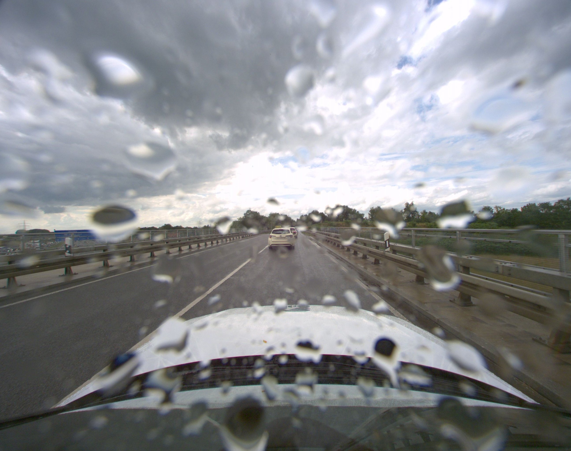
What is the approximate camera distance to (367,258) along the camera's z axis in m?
8.82

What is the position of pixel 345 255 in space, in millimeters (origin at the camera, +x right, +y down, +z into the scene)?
(2646, 1468, 10040)

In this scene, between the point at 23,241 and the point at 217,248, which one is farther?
the point at 217,248

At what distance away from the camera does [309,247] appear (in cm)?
1540

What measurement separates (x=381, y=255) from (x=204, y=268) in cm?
624

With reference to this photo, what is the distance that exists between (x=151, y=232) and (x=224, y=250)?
6.02 metres

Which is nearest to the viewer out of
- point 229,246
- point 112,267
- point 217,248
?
point 112,267

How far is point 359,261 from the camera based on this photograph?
823 centimetres

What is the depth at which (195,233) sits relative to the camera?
894 inches

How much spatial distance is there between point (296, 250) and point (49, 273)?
1053 cm

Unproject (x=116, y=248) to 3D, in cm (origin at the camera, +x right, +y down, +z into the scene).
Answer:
(-695, 96, 859)

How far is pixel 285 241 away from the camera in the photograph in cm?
1375

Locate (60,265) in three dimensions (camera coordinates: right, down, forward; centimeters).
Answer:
(-676, 119, 632)

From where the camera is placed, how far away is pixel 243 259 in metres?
10.1

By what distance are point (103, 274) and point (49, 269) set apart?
1.27 metres

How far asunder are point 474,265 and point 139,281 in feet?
25.8

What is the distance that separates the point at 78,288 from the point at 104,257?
2565 millimetres

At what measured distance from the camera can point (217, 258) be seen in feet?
34.4

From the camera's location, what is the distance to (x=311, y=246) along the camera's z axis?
1590 cm

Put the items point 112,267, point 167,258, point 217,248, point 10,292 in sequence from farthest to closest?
point 217,248
point 167,258
point 112,267
point 10,292

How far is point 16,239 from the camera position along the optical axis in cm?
794

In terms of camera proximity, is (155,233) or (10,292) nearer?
(10,292)

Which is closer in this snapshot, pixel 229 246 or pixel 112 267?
pixel 112 267
